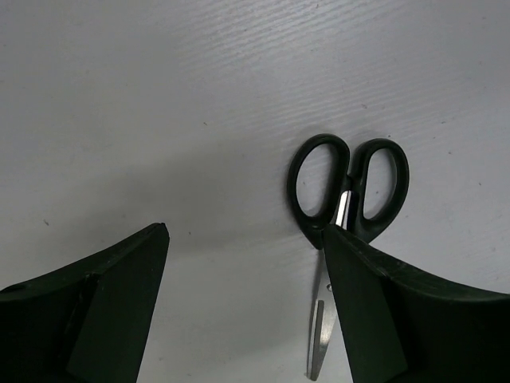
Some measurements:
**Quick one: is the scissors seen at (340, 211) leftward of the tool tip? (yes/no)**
No.

